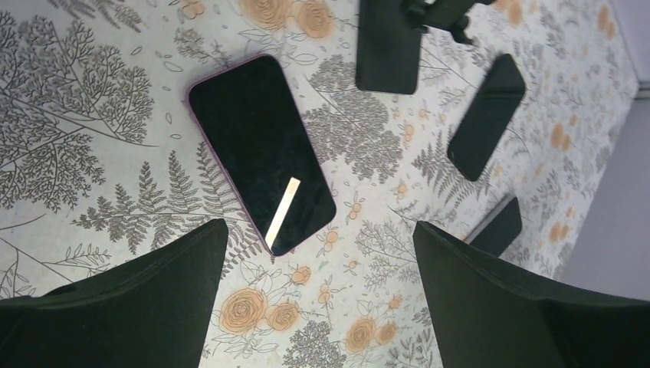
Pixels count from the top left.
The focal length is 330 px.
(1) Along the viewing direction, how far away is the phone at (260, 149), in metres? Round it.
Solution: approx. 0.24 metres
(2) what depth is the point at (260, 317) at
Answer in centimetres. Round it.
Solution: approx. 28 centimetres
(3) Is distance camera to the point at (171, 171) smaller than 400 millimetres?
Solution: yes
